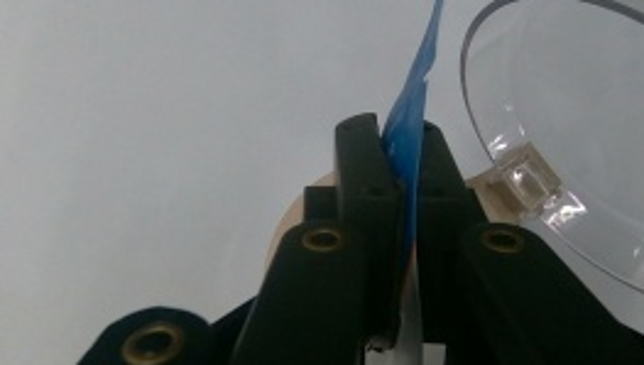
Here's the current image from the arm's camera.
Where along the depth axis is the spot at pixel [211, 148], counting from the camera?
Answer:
~27 centimeters
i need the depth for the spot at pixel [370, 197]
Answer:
~9 centimeters
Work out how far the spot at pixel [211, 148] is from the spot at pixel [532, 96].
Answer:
~18 centimeters
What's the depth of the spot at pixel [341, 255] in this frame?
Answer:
~8 centimeters
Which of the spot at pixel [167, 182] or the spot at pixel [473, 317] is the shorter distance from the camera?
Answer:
the spot at pixel [473, 317]
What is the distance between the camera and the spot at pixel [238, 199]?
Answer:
~27 centimeters
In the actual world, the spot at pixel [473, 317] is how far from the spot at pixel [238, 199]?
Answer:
~20 centimeters
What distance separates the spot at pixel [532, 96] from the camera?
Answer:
~13 centimeters
